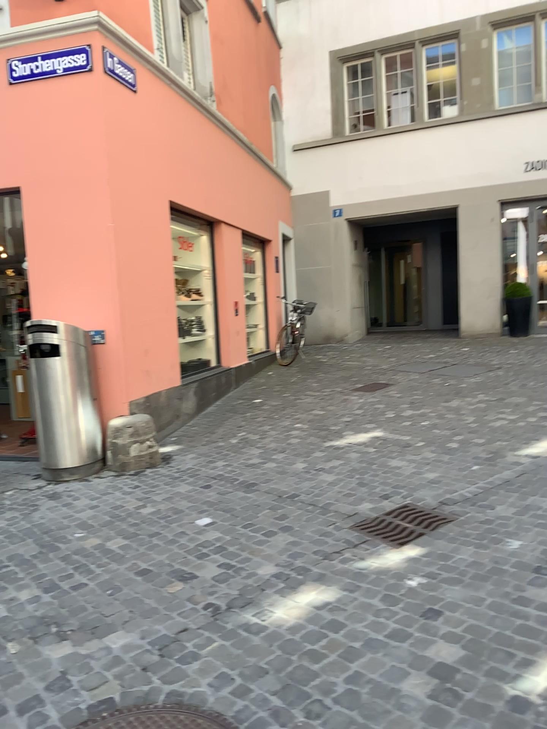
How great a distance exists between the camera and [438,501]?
3.72m

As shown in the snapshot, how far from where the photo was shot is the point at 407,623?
2400 millimetres

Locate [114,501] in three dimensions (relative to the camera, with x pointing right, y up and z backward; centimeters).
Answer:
(-111, -96, -420)

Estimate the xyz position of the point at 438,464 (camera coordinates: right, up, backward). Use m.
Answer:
(1.19, -0.74, -4.40)

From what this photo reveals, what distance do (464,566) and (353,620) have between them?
2.31ft

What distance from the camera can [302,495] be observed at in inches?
159

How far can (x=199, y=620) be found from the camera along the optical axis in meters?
2.55

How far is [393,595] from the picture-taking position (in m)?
2.64

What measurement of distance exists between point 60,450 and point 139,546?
1.81m

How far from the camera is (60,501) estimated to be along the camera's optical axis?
169 inches

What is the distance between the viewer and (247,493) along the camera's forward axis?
4180mm

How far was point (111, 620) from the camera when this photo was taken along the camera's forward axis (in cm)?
261

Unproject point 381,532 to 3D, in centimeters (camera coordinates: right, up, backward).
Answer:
(59, -94, -334)

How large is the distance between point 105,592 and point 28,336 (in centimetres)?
258

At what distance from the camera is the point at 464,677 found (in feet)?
6.70

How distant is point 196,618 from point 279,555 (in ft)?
2.23
